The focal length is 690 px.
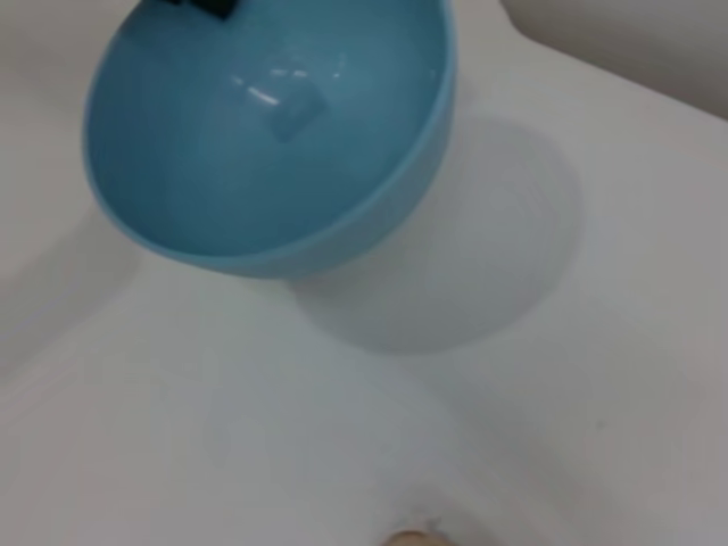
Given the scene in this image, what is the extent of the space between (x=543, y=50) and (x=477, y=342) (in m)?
0.211

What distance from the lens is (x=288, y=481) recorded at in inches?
11.88

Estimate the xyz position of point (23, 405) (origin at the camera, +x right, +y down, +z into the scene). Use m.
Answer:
(-0.178, 0.067, 0.355)

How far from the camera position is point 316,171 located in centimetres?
33.5

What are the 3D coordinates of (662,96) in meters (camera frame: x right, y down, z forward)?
(0.163, -0.100, 0.389)

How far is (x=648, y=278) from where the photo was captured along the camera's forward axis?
32.5 cm

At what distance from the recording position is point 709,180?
13.79 inches

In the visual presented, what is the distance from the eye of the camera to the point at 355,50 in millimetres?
333

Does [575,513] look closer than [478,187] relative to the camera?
Yes

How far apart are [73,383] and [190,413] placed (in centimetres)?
7.1

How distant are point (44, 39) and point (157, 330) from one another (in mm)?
329

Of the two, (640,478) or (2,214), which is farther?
(2,214)

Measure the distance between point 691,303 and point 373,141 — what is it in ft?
0.535

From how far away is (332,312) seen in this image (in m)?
0.350

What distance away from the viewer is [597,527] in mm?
266

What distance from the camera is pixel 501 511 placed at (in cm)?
27.6

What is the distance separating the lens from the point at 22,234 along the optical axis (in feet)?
1.413

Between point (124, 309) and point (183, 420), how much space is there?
8.3 centimetres

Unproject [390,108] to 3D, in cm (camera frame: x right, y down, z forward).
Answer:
(0.9, -7.9, 32.7)

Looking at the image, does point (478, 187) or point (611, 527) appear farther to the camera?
point (478, 187)

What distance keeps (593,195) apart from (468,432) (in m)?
0.146
